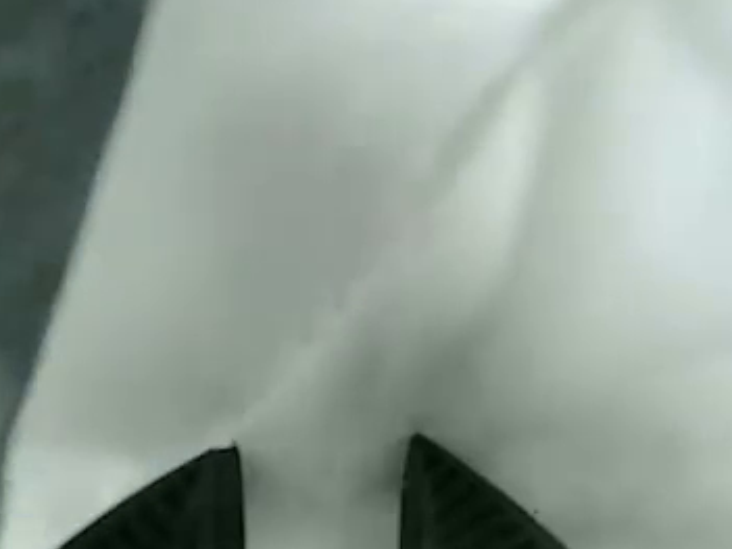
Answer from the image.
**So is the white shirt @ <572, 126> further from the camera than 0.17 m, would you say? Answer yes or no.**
no

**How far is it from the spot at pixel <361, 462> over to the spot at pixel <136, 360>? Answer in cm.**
4

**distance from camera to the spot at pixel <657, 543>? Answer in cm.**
13

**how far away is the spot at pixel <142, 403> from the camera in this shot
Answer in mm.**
133

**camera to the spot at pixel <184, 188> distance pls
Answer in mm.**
125

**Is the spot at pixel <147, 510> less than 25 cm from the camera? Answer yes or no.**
yes

